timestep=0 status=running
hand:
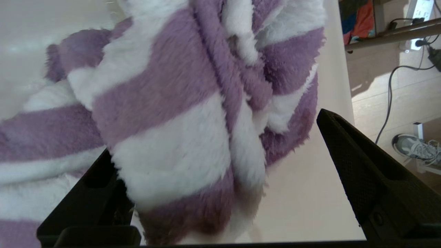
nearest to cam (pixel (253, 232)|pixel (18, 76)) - Pixel (18, 76)
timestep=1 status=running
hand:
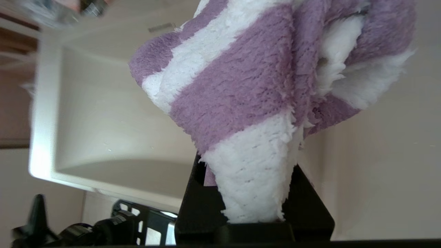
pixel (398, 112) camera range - 26.3 centimetres
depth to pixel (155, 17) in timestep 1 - 42.1 centimetres
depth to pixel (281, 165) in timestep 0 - 16.1 centimetres
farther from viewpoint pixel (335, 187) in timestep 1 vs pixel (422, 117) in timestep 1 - Pixel (335, 187) in timestep 1
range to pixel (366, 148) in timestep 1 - 27.9 centimetres
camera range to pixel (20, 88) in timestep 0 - 11.9 centimetres
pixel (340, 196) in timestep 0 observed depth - 17.6 centimetres
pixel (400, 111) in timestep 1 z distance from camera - 26.2 centimetres
